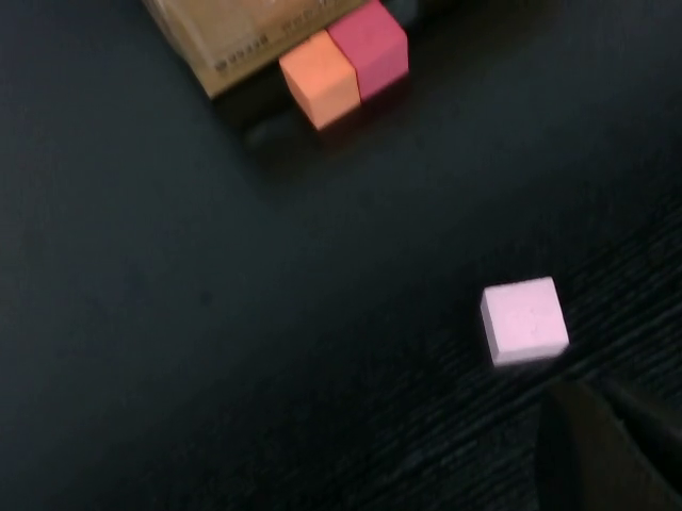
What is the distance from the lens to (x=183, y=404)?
0.381 metres

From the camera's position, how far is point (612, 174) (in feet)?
1.291

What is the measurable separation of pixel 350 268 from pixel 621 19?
24.6cm

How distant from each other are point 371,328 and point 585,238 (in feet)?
0.448

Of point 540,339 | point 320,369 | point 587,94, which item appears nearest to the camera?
point 540,339

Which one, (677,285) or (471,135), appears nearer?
(677,285)

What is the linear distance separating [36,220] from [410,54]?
27.8 cm

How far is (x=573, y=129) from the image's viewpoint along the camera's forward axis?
40.7cm

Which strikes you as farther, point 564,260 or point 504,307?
point 564,260

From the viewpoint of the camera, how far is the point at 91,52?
0.481 metres

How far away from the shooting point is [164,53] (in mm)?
471

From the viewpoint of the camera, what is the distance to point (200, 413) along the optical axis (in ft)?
1.239

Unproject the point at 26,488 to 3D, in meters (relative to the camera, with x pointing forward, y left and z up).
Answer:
(0.378, 0.181, -0.131)

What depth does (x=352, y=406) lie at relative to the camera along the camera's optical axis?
366 millimetres

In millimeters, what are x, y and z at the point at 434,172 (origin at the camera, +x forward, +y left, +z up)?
(409, -62, 58)

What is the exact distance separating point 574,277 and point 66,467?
12.41 inches

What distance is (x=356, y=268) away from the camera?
1.294 ft

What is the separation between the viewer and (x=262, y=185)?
0.423 m

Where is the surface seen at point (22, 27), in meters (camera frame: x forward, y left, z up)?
(0.500, 0.242, 0.183)

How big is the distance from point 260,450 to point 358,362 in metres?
0.074

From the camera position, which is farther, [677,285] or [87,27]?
[87,27]

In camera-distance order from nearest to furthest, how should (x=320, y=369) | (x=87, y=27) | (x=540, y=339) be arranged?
1. (x=540, y=339)
2. (x=320, y=369)
3. (x=87, y=27)

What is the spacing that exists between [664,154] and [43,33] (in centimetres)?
44.8
